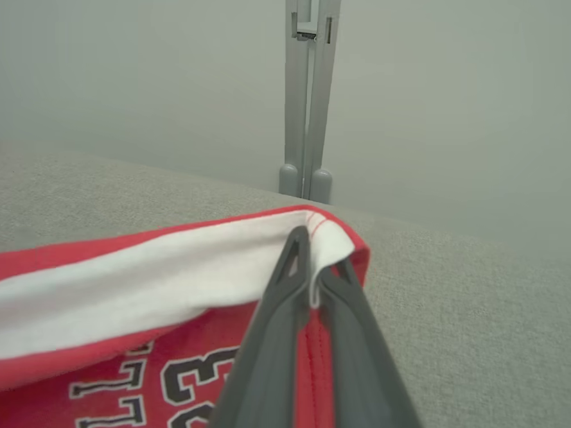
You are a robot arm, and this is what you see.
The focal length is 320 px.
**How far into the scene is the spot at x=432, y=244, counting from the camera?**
11.9 inches

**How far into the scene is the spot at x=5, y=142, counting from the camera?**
16.7 inches

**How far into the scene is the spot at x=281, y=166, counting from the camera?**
25.5 inches

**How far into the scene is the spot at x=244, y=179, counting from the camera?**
27.2 inches

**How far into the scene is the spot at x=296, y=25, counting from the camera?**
18.9 inches

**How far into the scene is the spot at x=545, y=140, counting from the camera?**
18.4 inches

